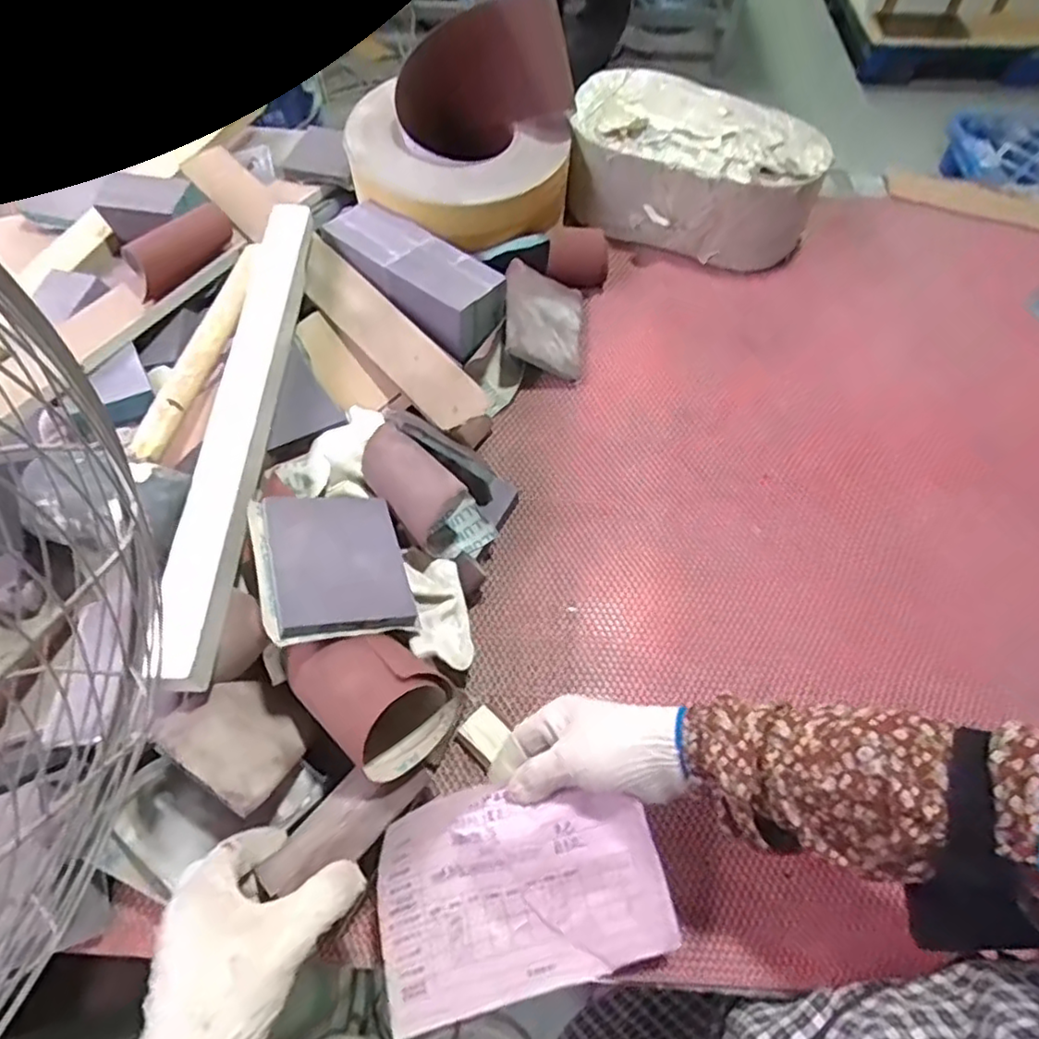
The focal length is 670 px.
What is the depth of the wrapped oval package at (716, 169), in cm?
79.7
